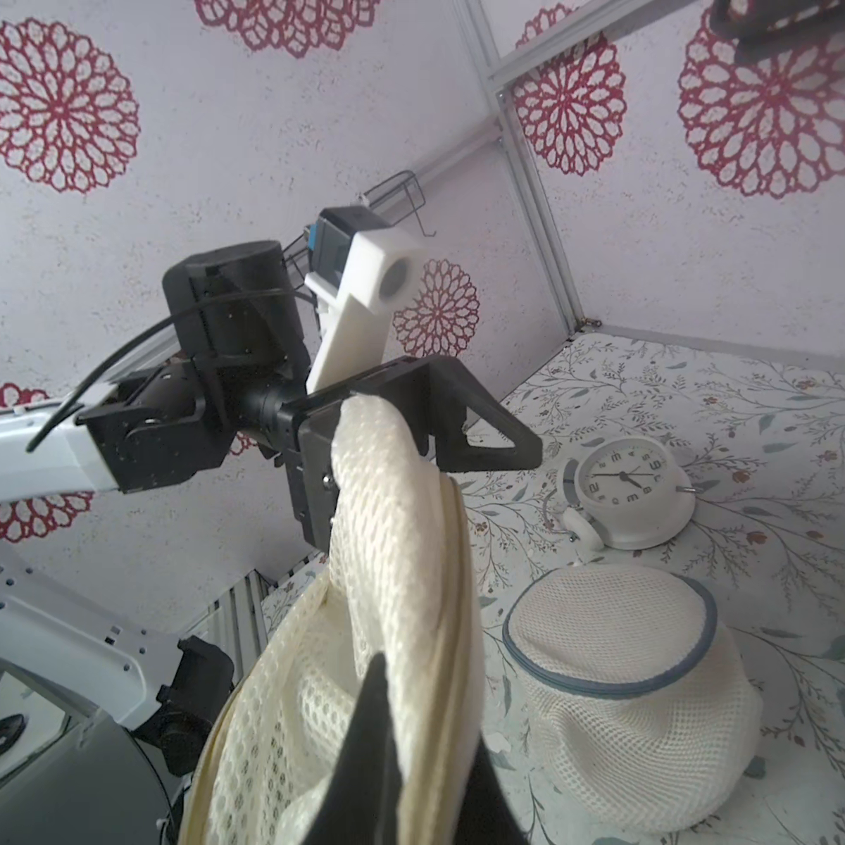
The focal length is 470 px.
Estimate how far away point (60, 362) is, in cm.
62.8
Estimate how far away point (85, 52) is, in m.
0.562
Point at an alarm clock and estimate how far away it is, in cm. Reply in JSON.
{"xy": [629, 497], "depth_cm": 48.7}
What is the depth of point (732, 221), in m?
0.587
